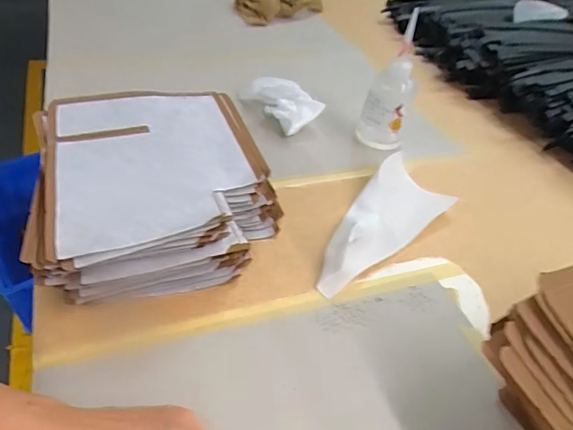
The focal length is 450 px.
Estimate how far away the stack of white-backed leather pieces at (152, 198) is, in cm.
47.7
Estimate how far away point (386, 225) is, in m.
0.47
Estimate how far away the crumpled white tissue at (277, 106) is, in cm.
65.3
